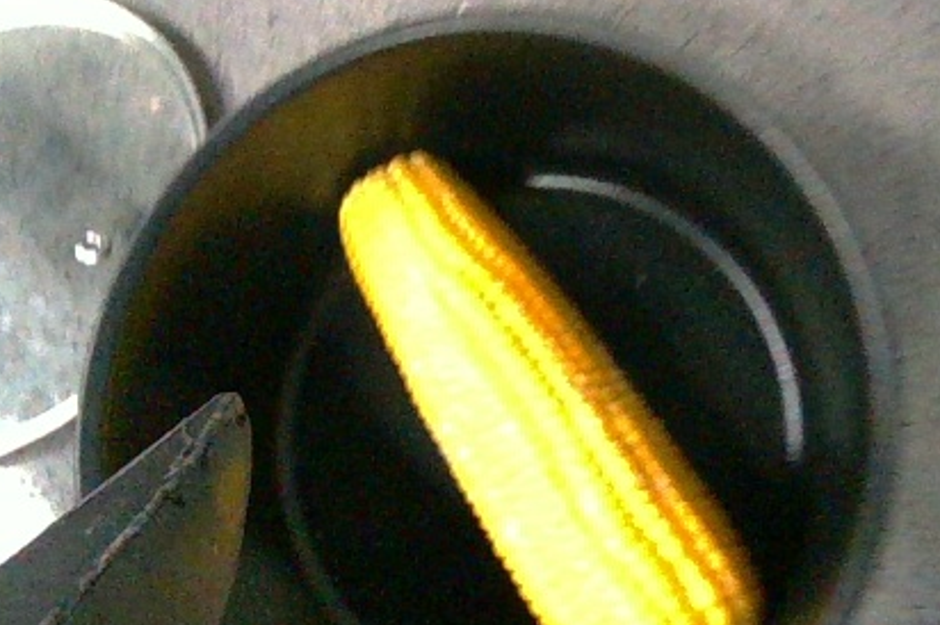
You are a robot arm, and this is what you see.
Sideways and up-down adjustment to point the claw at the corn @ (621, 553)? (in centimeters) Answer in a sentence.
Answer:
Slide 1 cm right and 9 cm down.
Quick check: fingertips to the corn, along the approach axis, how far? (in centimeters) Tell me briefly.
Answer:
Roughly 6 cm ahead of the tips.
